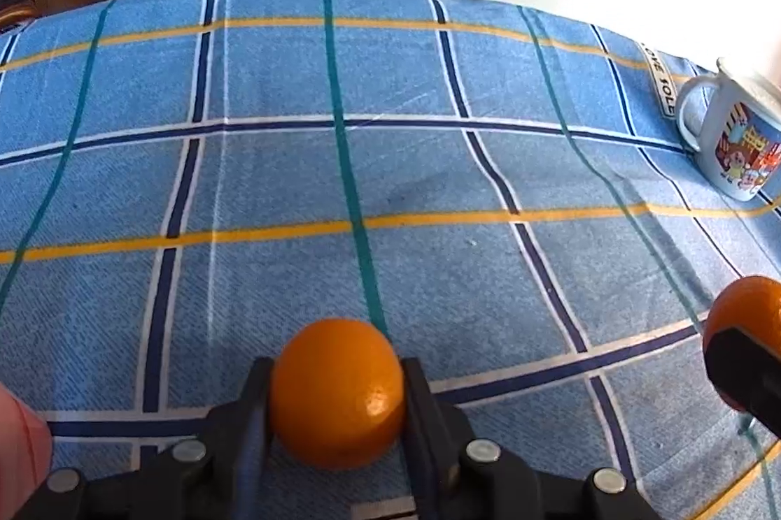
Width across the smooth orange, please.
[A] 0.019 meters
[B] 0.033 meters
[B] 0.033 meters
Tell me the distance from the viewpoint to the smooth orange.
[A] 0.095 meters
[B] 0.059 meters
[A] 0.095 meters
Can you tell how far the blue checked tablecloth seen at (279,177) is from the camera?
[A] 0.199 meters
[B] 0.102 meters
[A] 0.199 meters
